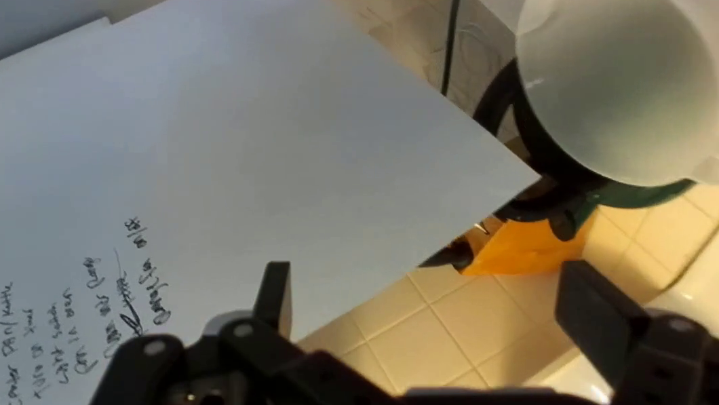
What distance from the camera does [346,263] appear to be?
16.39 inches

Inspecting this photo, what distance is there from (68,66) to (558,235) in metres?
0.670

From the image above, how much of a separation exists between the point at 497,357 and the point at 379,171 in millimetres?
402

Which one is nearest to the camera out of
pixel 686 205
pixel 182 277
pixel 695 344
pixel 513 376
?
pixel 695 344

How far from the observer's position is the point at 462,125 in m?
0.469

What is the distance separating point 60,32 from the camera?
2.555 feet

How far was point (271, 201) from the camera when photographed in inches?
18.58

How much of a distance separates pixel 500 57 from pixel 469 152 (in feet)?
1.018

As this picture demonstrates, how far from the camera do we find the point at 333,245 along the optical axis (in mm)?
429

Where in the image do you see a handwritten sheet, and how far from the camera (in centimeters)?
(316, 118), 52.2 centimeters

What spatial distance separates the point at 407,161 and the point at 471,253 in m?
0.179

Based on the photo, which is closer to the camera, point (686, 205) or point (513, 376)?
point (686, 205)

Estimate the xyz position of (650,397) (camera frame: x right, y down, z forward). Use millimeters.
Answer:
(50, 33, 87)

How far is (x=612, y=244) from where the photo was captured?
2.253 feet

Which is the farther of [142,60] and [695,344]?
[142,60]

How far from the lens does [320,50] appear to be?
59.1 cm

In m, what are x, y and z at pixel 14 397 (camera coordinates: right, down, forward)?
(-0.299, 0.170, 0.412)

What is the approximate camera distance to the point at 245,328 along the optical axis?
112mm
